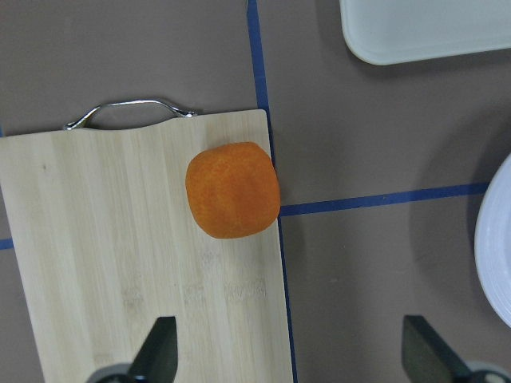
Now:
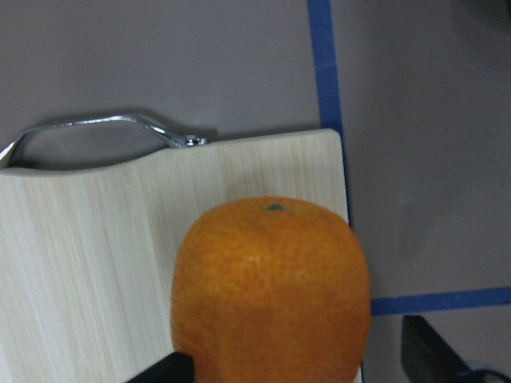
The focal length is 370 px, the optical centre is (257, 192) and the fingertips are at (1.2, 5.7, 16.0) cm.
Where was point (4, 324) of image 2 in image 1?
[73, 220]
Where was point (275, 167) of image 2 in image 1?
[233, 129]
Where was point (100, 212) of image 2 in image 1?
[138, 151]
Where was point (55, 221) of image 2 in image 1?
[111, 157]
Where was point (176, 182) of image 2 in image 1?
[181, 135]
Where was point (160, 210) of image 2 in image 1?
[171, 151]
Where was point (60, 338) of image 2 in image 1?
[107, 228]
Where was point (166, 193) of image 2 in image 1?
[175, 141]
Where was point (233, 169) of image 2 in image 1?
[211, 129]
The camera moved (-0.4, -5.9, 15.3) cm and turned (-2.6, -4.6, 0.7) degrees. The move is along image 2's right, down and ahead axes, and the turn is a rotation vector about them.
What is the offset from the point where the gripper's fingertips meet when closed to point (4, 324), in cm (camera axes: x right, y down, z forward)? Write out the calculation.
In image 1: (73, 220)
Lens distortion: small
With the camera's turn undone = (73, 220) rotated by (2.6, 4.6, -0.7) degrees = (109, 204)
Shift in y = 204 - 324 = -120 px
Pixels from centre = 204 - 192 = 12 px
Depth = (focal length * move down - pixels from centre * move ahead) / shift = (370 * (-5.9) - 12 * 15.3) / (-120) = (-2183 - 183.6) / (-120) = -2366.6 / (-120) = 19.7 cm
Right of the camera = (x - centre x) * depth / focal length = (4 - 257) * 19.7 / 370 = -13.5 cm
Down from the camera = (y - centre y) * depth / focal length = (324 - 192) * 19.7 / 370 = 7.0 cm
Offset = (right, down, depth) - fingertips = (-13.5, 7.0, 19.7) - (1.2, 5.7, 16.0) = (-14.7, 1.3, 3.7) cm
Between the fingers? no
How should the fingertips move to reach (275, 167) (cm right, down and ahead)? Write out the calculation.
In image 1: (233, 129)
Lens distortion: small
With the camera's turn undone = (233, 129) rotated by (2.6, 4.6, -0.7) degrees = (262, 112)
Shift in y = 112 - 167 = -55 px
Pixels from centre = 112 - 192 = -80 px
Depth = (focal length * move down - pixels from centre * move ahead) / shift = (370 * (-5.9) - (-80) * 15.3) / (-55) = (-2183 - (-1224)) / (-55) = -959 / (-55) = 17.4 cm
Right of the camera = (x - centre x) * depth / focal length = (275 - 257) * 17.4 / 370 = 0.8 cm
Down from the camera = (y - centre y) * depth / focal length = (167 - 192) * 17.4 / 370 = -1.2 cm
Offset = (right, down, depth) - fingertips = (0.8, -1.2, 17.4) - (1.2, 5.7, 16.0) = (-0.4, -6.9, 1.4) cm
Between the fingers? no
